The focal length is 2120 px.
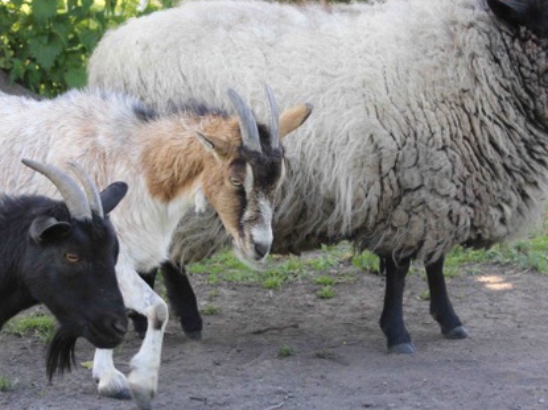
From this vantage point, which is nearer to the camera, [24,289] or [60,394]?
[24,289]

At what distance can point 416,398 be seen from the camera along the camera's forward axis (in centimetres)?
971

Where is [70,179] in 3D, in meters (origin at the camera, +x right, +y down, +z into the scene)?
(-0.71, -0.09, 7.47)

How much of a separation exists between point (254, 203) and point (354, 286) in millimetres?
3784

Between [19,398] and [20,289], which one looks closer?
[20,289]

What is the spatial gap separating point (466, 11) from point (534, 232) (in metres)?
3.36

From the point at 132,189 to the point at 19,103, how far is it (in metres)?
1.03

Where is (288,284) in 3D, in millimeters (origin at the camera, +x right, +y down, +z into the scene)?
(91, 494, 13265)

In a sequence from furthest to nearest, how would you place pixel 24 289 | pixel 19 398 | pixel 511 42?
pixel 511 42
pixel 19 398
pixel 24 289

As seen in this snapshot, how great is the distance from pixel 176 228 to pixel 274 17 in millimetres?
1504

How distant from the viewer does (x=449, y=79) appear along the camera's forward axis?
11.4 m

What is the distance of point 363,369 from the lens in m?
10.5

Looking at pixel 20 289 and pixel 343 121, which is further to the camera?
pixel 343 121

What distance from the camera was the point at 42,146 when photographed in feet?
32.9

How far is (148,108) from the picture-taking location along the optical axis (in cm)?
1041

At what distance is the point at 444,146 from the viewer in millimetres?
11066

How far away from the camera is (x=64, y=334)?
7.92 meters

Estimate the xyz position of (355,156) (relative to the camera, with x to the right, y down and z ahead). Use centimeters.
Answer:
(42, -25, 1089)

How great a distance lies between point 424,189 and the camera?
1095 centimetres

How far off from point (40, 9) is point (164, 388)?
3.86 metres

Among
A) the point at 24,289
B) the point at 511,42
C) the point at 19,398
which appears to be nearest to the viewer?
the point at 24,289

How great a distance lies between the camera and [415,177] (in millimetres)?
10953

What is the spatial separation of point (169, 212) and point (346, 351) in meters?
1.66
